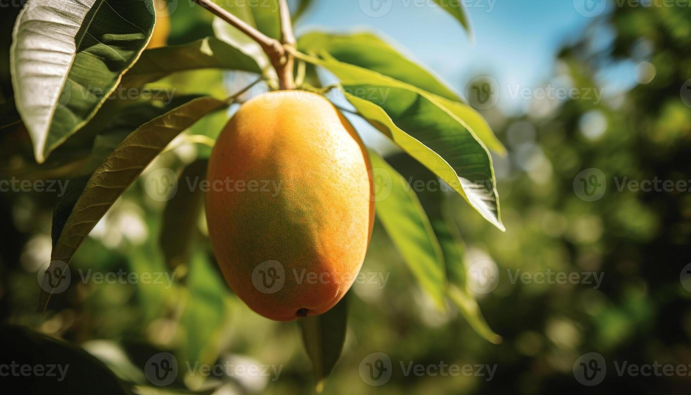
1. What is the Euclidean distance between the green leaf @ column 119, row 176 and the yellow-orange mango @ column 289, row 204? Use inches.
Roughly 3.3 in
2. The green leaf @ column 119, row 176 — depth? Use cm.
Roughly 24.5 cm
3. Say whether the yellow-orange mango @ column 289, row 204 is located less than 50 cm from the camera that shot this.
Yep
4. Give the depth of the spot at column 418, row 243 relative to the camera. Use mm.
Roughly 362 mm
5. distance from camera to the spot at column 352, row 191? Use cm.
Roughly 25.6 cm
